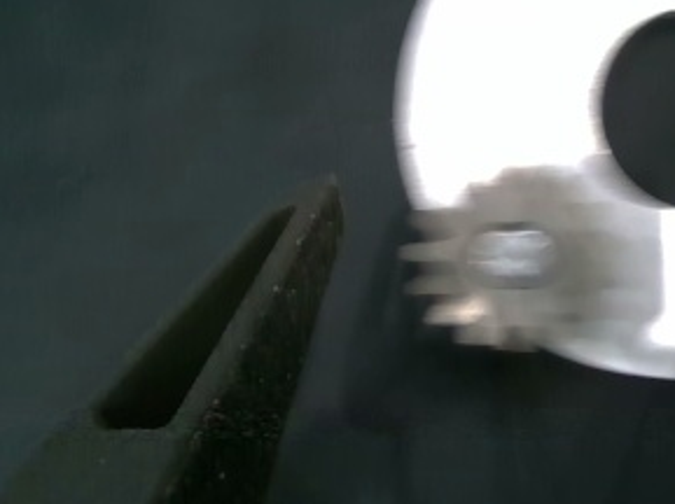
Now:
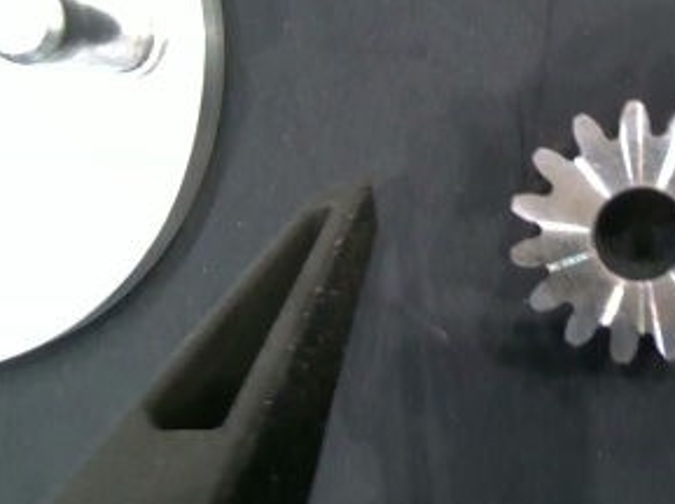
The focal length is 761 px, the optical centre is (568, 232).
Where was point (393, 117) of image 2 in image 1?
out of view
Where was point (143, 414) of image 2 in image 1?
on the gripper
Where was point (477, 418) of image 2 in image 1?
out of view
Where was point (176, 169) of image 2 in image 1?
out of view
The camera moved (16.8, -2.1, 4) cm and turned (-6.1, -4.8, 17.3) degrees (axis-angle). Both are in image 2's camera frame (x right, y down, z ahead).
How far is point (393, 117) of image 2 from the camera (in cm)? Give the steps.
Match in image 1: out of view, so can't triangulate
Depth by eye ≈ 14.5 cm
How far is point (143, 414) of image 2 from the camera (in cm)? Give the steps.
Match in image 1: it moves with the camera, so can't triangulate
Depth by eye ≈ 7.9 cm
